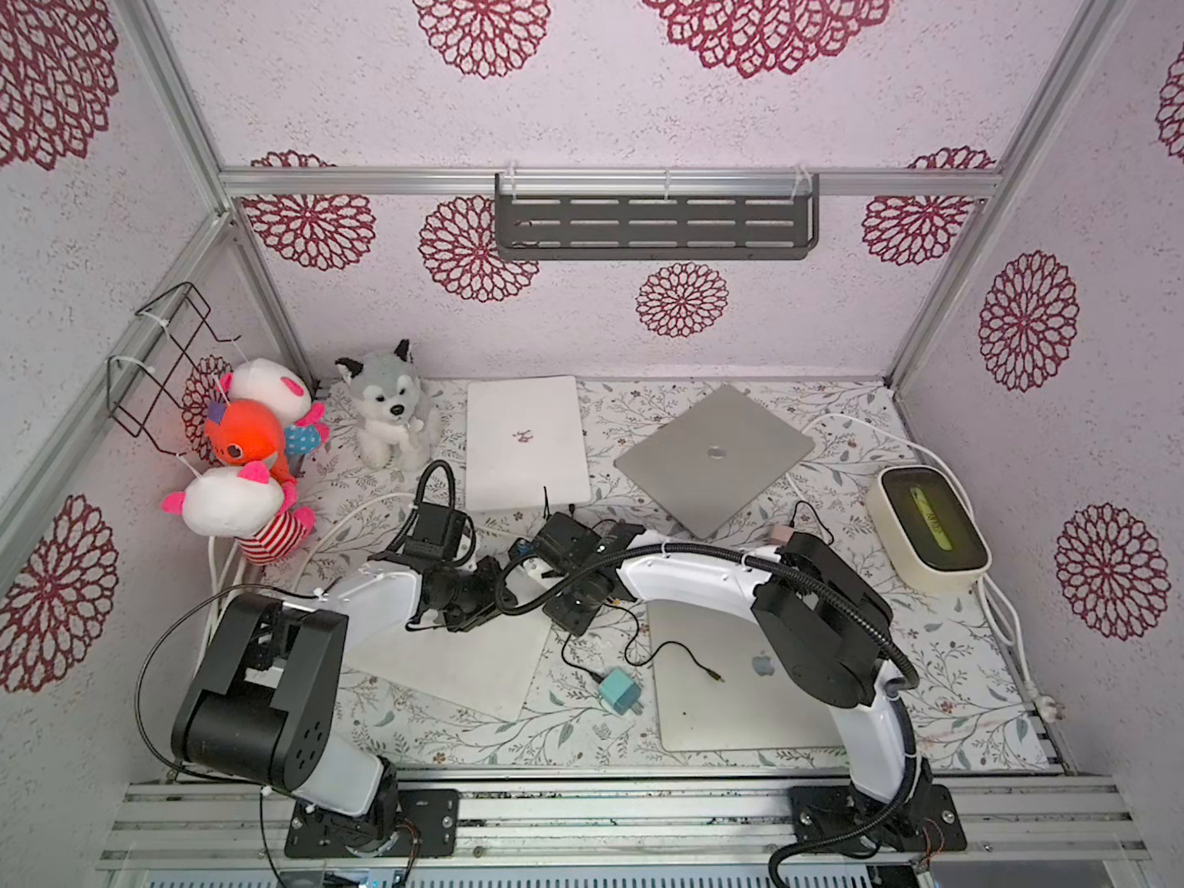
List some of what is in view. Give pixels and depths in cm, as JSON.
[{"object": "white pink plush top", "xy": [270, 382], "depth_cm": 95.2}, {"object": "aluminium front rail", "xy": [508, 824], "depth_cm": 76.9}]
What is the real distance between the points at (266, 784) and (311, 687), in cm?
7.1
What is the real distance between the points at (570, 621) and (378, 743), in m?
0.297
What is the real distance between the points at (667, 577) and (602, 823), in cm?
36.8
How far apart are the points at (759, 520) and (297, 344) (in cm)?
90.7
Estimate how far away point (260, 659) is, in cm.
50.4
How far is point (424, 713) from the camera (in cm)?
84.2
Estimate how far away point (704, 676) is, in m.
0.859
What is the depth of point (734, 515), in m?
1.033
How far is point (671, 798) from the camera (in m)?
0.786
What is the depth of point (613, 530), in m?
0.716
